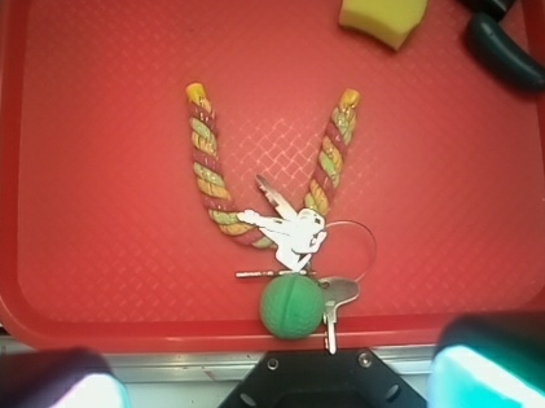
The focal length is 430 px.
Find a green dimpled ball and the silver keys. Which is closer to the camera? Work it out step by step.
Green dimpled ball: pixel (291, 306), depth ≈ 24.9 cm
Silver keys: pixel (293, 235), depth ≈ 27.5 cm
Compare the depths: 24.9 < 27.5
Closer: green dimpled ball
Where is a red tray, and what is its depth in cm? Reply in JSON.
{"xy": [83, 66], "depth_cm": 28.8}
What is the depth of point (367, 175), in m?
0.294
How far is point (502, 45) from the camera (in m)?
0.285
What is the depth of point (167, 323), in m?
0.277
